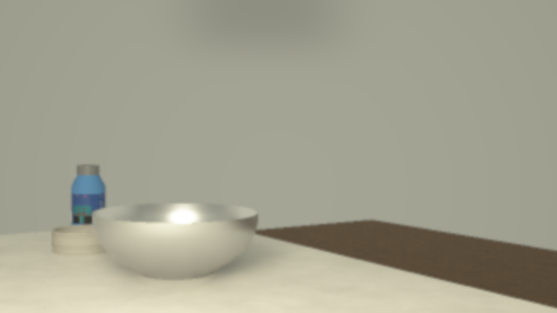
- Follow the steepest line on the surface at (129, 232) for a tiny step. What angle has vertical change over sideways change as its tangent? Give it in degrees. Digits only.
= 82
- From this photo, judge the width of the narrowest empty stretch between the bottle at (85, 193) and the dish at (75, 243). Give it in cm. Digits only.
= 8.0
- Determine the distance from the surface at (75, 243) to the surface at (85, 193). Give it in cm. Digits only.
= 15.5
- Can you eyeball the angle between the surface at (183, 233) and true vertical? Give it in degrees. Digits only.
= 8
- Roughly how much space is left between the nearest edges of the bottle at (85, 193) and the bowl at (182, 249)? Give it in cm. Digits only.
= 19.2
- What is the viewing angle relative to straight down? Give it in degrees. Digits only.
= 88
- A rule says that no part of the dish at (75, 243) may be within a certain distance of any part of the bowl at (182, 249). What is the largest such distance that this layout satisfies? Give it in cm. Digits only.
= 6.2
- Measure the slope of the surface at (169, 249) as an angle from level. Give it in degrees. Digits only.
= 63
